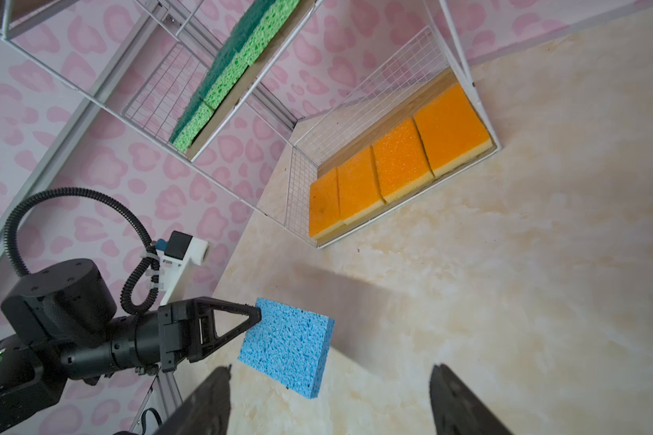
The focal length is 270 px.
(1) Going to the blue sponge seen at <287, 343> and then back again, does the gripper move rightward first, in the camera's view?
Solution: no
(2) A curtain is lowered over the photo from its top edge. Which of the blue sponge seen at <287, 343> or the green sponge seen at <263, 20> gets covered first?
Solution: the green sponge
